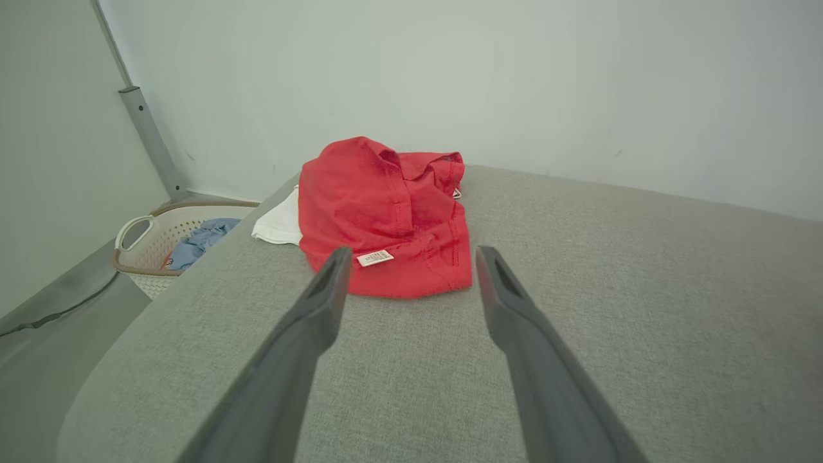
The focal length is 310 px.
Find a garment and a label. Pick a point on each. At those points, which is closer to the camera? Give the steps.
Garment: at (386, 218), depth ≈ 31.4 cm
Label: at (375, 258), depth ≈ 27.5 cm
Comparison: 27.5 < 31.4
Closer: label
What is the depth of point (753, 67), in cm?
45.8
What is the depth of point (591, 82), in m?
0.53
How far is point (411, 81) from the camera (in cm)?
60.9
